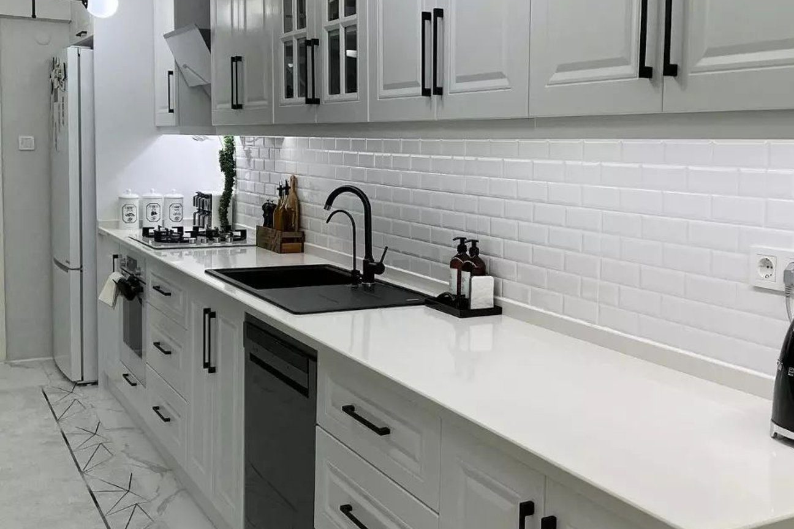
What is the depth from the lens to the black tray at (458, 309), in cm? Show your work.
Edges: (425, 305), (501, 314)
Physical size parallel to the image plane ≈ 23.6 cm
Apparent size = sqrt((501 - 425)^2 + (314 - 305)^2) = 77 px
Focal length ≈ 870 px
Depth = focal length * physical size / apparent size = 870 * 23.6 / 77 = 266.6 cm
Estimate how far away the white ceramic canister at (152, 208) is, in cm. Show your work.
Edges: (152, 192), (151, 228)
Physical size parallel to the image plane ≈ 20.9 cm
Apparent size = sqrt((152 - 151)^2 + (228 - 192)^2) = 36 px
Depth = focal length * physical size / apparent size = 870 * 20.9 / 36 = 505.1 cm
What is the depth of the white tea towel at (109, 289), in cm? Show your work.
Edges: (116, 271), (108, 306)
Physical size parallel to the image plane ≈ 18.9 cm
Apparent size = sqrt((116 - 108)^2 + (306 - 271)^2) = 36 px
Depth = focal length * physical size / apparent size = 870 * 18.9 / 36 = 456.8 cm
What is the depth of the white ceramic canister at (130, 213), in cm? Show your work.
Edges: (129, 192), (129, 229)
Physical size parallel to the image plane ≈ 21.5 cm
Apparent size = 229 - 192 = 37 px
Depth = focal length * physical size / apparent size = 870 * 21.5 / 37 = 505.5 cm
